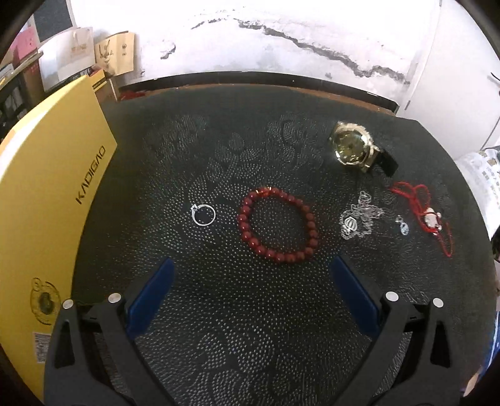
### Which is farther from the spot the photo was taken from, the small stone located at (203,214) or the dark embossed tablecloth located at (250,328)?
the small stone

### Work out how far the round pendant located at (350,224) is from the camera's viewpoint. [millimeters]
154 mm

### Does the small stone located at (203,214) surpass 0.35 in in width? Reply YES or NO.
YES

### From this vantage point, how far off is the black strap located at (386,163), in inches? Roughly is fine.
7 in

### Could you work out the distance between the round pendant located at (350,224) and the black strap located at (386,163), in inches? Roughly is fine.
4 in

